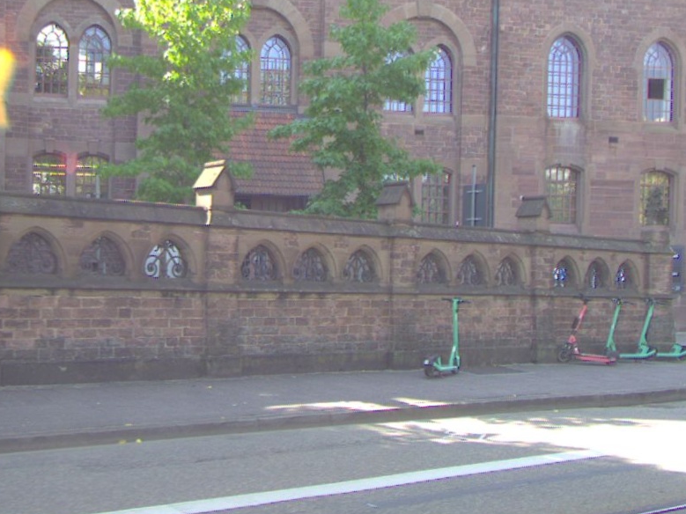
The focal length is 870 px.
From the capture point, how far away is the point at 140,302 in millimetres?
11046

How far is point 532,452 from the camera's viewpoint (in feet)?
26.8

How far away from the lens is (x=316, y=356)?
43.1ft

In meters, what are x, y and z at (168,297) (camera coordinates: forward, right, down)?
(11.37, -2.32, 0.53)

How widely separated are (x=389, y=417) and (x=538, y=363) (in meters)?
6.06

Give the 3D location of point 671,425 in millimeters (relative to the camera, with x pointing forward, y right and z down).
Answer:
(10357, 3455, 1770)

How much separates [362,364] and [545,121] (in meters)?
16.2

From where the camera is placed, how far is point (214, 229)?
11.8m

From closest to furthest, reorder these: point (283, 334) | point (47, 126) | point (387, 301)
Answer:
point (283, 334)
point (387, 301)
point (47, 126)

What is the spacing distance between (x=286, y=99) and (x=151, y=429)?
18214mm

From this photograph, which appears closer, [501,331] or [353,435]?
[353,435]

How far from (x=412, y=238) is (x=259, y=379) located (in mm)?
4281

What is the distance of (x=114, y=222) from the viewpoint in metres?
10.9

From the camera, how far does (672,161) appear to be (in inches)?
1142

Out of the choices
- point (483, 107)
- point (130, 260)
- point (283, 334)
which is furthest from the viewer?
point (483, 107)

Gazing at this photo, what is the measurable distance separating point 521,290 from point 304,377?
5970mm

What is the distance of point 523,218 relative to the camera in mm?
16636

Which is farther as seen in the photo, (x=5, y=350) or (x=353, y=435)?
(x=5, y=350)

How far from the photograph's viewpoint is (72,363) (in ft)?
34.0

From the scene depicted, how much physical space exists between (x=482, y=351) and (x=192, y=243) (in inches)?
242

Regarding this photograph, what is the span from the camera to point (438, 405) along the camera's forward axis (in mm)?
11027

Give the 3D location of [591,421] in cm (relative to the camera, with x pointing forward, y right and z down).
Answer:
(1056, 271, 178)
